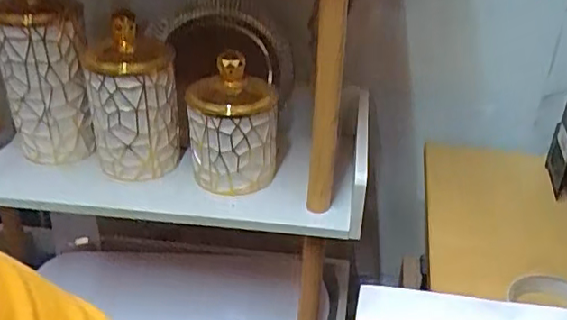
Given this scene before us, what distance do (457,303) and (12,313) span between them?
36.2 centimetres

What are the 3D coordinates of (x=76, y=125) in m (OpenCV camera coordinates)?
(-0.271, -0.045, 0.789)

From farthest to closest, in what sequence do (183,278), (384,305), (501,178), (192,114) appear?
(183,278)
(501,178)
(192,114)
(384,305)

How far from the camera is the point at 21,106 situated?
0.770 m

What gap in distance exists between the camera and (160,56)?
766 mm

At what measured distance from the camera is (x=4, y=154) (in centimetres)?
80.6

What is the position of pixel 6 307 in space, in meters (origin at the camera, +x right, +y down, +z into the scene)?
(-0.093, 0.050, 0.204)

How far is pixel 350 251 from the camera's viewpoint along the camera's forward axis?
1122mm

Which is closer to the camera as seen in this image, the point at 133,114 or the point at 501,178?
the point at 133,114

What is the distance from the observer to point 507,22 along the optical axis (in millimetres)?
777

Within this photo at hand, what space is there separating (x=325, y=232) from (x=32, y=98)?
404mm

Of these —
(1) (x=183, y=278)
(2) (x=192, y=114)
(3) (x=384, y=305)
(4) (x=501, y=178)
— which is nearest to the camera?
(3) (x=384, y=305)

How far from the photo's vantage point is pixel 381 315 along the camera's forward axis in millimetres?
484

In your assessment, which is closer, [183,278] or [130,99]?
[130,99]

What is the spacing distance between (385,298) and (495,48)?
18.69 inches

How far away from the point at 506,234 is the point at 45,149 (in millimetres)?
615

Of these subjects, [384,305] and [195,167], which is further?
[195,167]

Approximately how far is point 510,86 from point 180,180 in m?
0.522

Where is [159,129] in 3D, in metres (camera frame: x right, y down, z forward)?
(-0.156, -0.038, 0.753)

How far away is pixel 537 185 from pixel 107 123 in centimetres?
56.1

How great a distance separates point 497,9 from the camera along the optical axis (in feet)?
2.425

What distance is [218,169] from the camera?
2.360ft

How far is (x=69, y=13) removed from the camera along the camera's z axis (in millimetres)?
730
